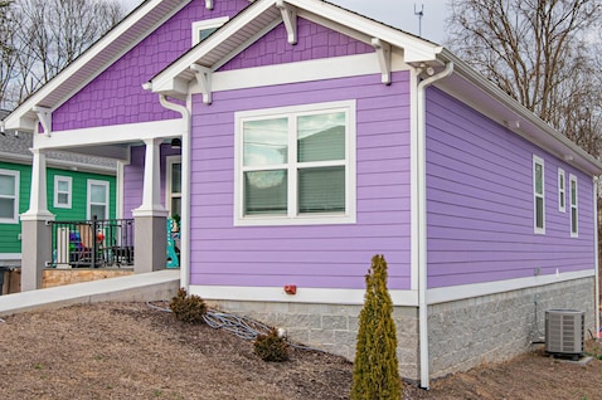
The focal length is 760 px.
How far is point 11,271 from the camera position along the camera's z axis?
1492 cm

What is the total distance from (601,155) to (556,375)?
66.6ft

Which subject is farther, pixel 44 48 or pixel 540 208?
pixel 44 48

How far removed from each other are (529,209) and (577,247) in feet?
14.7

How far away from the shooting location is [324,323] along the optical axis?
9.12m

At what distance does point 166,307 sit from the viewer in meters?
9.66

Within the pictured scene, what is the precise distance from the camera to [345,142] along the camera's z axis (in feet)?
29.6

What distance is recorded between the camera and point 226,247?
9753mm

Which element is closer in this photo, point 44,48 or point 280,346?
point 280,346

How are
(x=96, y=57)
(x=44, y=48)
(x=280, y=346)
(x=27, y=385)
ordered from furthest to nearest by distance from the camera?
(x=44, y=48), (x=96, y=57), (x=280, y=346), (x=27, y=385)

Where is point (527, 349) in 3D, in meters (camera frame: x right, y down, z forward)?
(3.81, 2.52, 12.97)

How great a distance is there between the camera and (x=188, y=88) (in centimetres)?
1015

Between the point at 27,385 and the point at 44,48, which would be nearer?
the point at 27,385

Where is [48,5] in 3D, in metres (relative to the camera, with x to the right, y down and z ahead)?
(-12.23, -9.42, 36.42)

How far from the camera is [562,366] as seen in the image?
12.5m

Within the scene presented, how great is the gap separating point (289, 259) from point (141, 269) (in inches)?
120

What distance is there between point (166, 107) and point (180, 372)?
14.1 feet

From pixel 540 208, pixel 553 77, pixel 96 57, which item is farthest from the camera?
pixel 553 77

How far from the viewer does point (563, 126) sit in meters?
29.8

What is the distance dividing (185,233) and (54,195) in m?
10.8

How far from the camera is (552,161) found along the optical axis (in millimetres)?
15404

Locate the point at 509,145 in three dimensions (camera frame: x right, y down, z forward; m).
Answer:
(3.38, -0.89, 12.36)

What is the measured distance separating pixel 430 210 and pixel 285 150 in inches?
76.8
